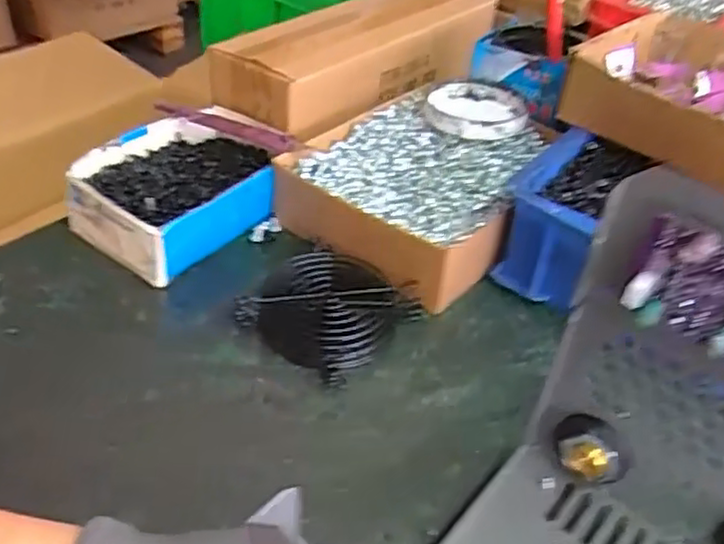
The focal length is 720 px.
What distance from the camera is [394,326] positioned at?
0.475 meters

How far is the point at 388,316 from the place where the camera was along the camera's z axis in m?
0.481

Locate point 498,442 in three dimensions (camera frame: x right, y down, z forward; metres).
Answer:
(0.079, 0.098, 0.412)

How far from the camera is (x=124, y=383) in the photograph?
427mm

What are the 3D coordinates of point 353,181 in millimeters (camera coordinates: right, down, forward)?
(-7, -70, 554)

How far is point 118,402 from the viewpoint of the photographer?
0.419m

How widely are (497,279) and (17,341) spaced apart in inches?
12.80

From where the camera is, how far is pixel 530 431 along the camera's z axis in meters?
0.384

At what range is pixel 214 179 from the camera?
0.550m

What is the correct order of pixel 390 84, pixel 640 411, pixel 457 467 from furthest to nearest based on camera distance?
1. pixel 390 84
2. pixel 457 467
3. pixel 640 411

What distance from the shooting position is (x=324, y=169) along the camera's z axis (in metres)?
0.552

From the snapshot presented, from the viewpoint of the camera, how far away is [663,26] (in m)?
0.637

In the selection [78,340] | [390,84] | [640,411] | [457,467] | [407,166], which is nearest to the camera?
[640,411]

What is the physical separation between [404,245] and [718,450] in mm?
231

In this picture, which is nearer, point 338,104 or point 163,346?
point 163,346

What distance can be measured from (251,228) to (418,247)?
5.67 inches

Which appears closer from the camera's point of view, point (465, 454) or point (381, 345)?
point (465, 454)

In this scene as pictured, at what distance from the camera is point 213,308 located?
1.564ft

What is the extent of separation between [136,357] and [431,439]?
7.38 inches

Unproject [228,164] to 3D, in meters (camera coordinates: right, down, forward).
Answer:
(-0.106, -0.085, 0.566)

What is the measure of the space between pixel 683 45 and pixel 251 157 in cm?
39.7

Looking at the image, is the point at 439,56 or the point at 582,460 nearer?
the point at 582,460

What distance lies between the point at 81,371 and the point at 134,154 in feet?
0.679
